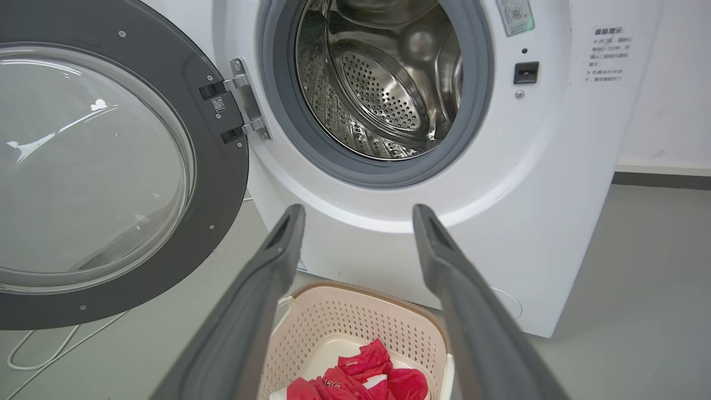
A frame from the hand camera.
closest between point (520, 275) and point (66, 30) = point (66, 30)
point (364, 294) distance from lens = 51.2 centimeters
point (115, 131) range from camera = 35.8 centimeters
shallower of the door near (219, 167) and point (343, 19) = the door near (219, 167)
viewer distance to point (592, 115) = 26.9 centimeters
camera-to-point (580, 242) distance = 35.4 centimeters
